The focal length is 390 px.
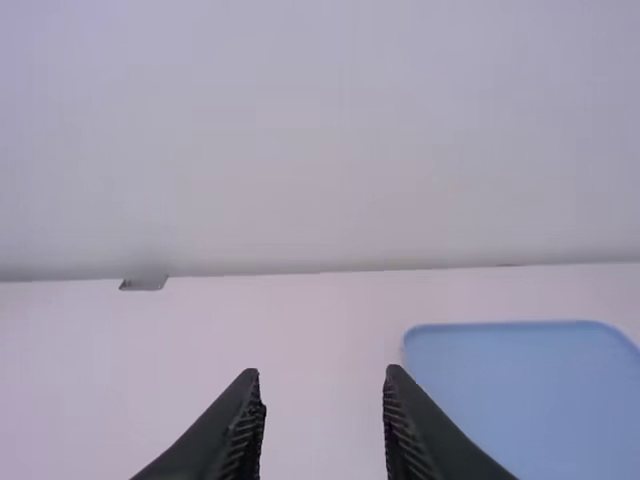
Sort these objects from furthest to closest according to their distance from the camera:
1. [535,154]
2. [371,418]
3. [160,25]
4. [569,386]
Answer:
[535,154] > [160,25] > [569,386] > [371,418]

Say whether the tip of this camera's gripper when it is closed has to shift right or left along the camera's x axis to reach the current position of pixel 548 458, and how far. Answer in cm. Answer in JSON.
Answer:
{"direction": "right", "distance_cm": 20.2}

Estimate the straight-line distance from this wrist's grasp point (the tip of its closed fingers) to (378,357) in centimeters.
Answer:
37.6

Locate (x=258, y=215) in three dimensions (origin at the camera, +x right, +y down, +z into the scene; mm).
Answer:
(-92, -43, 578)

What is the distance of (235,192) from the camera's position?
559 millimetres

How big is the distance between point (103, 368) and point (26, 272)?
294 mm

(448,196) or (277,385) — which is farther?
(448,196)

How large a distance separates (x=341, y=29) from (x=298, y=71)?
0.070 meters

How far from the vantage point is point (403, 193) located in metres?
0.569

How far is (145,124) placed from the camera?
0.509 m

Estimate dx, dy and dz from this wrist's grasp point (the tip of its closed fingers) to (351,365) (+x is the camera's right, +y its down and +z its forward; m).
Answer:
(0.033, 0.102, 0.348)

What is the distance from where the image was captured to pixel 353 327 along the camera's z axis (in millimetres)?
497

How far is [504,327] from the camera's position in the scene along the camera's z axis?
1.613 feet

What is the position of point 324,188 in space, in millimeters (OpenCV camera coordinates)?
(5, -80, 561)

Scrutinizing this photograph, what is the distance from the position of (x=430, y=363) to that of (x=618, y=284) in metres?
0.345

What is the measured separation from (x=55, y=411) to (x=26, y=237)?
31.4cm

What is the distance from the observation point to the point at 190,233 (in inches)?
23.20

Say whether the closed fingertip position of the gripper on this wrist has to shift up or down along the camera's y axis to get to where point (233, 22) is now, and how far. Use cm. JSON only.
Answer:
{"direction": "up", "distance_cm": 29.5}

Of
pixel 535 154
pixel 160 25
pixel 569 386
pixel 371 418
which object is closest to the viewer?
pixel 371 418

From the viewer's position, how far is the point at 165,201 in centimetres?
56.3

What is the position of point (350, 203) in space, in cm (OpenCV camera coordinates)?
(4.2, -6.0, 57.4)

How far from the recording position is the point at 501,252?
2.049 ft

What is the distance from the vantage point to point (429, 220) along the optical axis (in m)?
0.593

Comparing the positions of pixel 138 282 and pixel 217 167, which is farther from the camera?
pixel 138 282

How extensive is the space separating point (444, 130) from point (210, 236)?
0.368 meters

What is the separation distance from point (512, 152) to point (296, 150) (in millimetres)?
301

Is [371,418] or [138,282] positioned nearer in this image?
[371,418]
